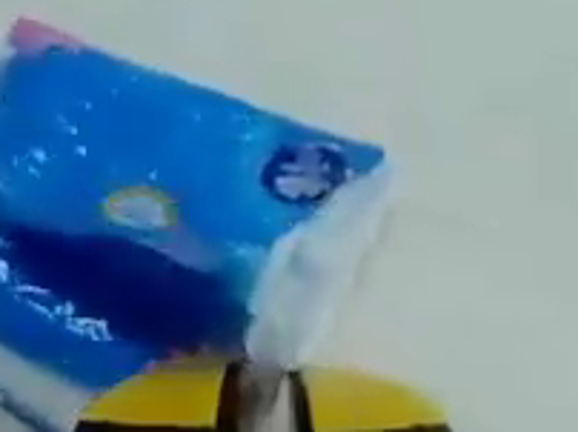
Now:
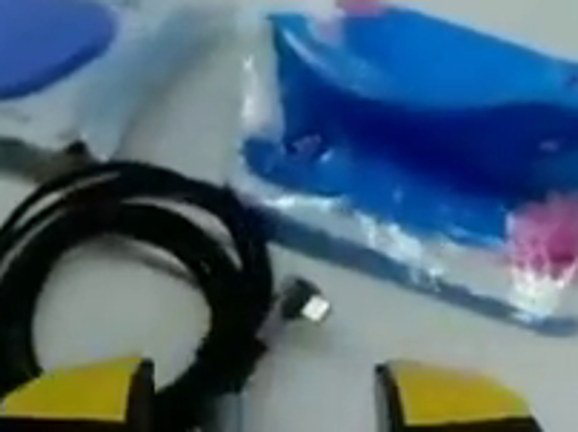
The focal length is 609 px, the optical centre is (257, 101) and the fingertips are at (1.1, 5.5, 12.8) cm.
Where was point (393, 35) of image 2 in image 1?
[42, 91]
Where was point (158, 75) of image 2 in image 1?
out of view
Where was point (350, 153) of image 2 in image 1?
out of view
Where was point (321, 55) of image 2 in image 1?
out of view
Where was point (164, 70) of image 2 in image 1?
out of view
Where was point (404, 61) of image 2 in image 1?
[37, 133]
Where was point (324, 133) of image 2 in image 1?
out of view
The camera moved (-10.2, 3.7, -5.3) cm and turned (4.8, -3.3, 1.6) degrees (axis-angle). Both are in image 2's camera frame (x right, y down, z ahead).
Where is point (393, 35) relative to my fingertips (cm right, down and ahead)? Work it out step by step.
Same point in image 1: (42, 91)
Lens distortion: small
Corrected for the turn = (42, 91) rotated by (-4.8, 3.3, -1.6) degrees = (81, 147)
Shift in x = 81 - 393 = -312 px
Pixels from centre = 81 - 257 = -176 px
Depth = (focal length × move right - pixels from centre × move ahead) / shift = (609 × (-10.2) - (-176) × (-5.3)) / (-312) = (-6211.8 - 932.8) / (-312) = -7144.6 / (-312) = 22.9 cm
Right of the camera = (x - centre x) × depth / focal length = (393 - 257) × 22.9 / 609 = 5.1 cm
Down from the camera = (y - centre y) × depth / focal length = (35 - 101) × 22.9 / 609 = -2.5 cm
Offset = (right, down, depth) - fingertips = (5.1, -2.5, 22.9) - (1.1, 5.5, 12.8) = (4.0, -8.0, 10.1) cm
If I closed now, would that point be between the fingertips? no
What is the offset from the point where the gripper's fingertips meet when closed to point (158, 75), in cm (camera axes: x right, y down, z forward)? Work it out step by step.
Same point in image 1: out of view, so can't triangulate
Estimated depth ≈ 25.9 cm
Right of the camera = (x - centre x) × depth / focal length = (158 - 257) × 25.9 / 609 = -4.2 cm
Down from the camera = (y - centre y) × depth / focal length = (75 - 101) × 25.9 / 609 = -1.1 cm
Offset = (right, down, depth) - fingertips = (-4.2, -1.1, 25.9) - (1.1, 5.5, 12.8) = (-5.3, -6.6, 13.1) cm
If I closed now, would that point be between the fingertips? no
